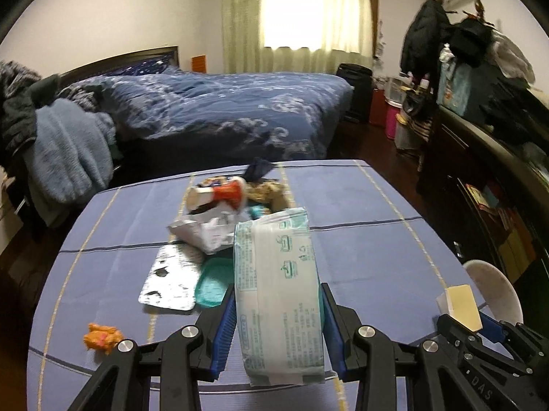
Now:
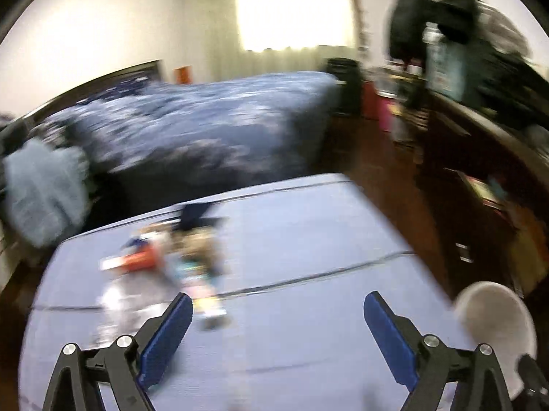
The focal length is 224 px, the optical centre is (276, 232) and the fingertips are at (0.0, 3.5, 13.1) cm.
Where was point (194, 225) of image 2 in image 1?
[258, 180]
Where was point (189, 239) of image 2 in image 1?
[262, 187]
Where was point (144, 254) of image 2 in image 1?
[232, 187]
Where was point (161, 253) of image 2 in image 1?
[244, 191]
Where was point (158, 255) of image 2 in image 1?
[243, 192]
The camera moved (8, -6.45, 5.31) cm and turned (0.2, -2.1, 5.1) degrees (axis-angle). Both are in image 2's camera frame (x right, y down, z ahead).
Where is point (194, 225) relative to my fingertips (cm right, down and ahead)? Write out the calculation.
Same point in image 1: (258, 180)
Lens distortion: small
Without the rotation = (258, 180) rotated by (-0.2, 2.1, -5.1) degrees = (262, 182)
Disparity in x = 262 − 194 = 68 px
Pixels from centre = 262 − 276 = -14 px
Depth = (focal length × move right − pixels from centre × move ahead) ÷ disparity = (224 × 8 − (-14) × 5.31) ÷ 68 = (1792 − (-74.34)) ÷ 68 = 1866.34 ÷ 68 = 27.4 cm
Right of the camera ≈ -10.5 cm
Down from the camera ≈ -0.9 cm
Offset = (right, down, depth) − fingertips = (-10.5, -0.9, 27.4) − (0.0, 3.5, 13.1) = (-10.5, -4.4, 14.3) cm
Is that point where the fingertips would close? no
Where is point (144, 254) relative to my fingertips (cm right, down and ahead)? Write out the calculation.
Same point in image 1: (232, 187)
Lens distortion: too large to triangulate
Depth ≈ 18.7 cm
Right of the camera ≈ -12.8 cm
Down from the camera ≈ 2.1 cm
Offset = (right, down, depth) − fingertips = (-12.8, 2.1, 18.7) − (0.0, 3.5, 13.1) = (-12.8, -1.4, 5.6) cm
Is that point where the fingertips would close? no
